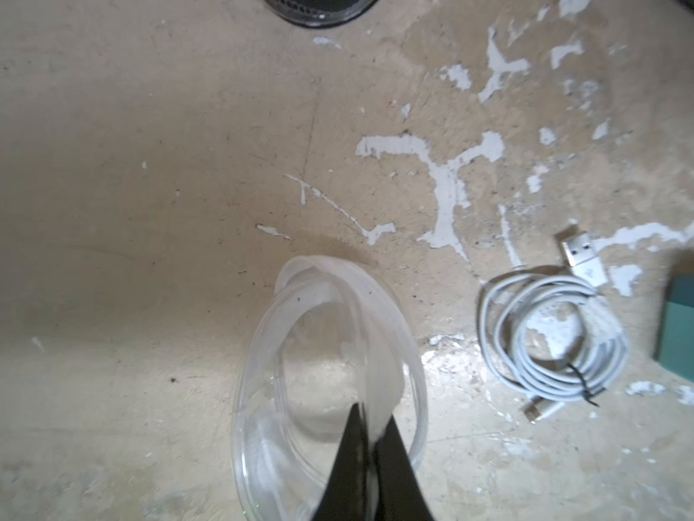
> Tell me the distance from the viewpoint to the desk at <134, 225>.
154 mm.
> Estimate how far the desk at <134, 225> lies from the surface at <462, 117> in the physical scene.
170 mm.
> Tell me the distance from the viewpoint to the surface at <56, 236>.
158 mm.
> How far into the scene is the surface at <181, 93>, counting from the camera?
147 mm.
